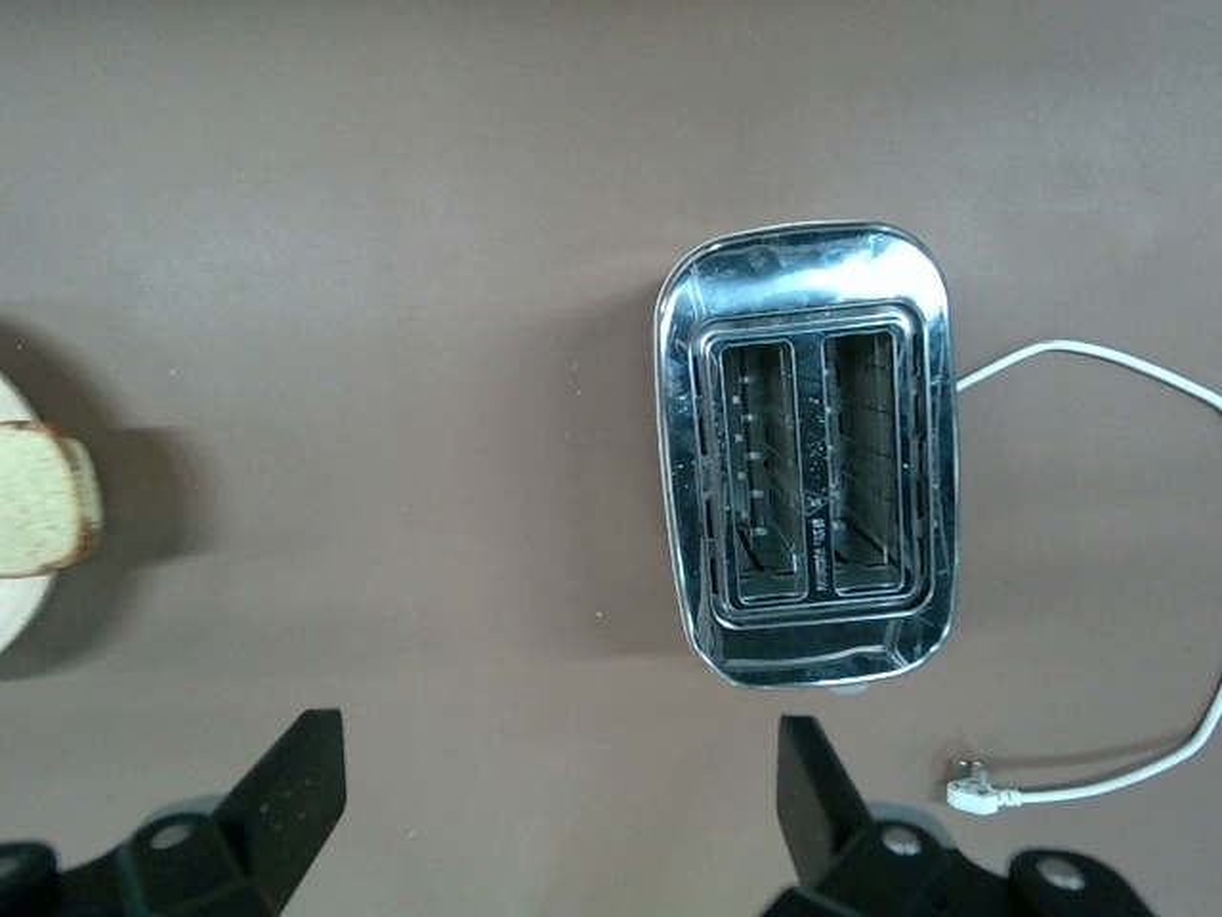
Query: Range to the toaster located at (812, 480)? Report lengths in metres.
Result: 0.391 metres.
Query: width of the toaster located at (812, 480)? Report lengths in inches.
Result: 6.0 inches.
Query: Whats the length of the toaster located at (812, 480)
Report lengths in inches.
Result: 9.7 inches.
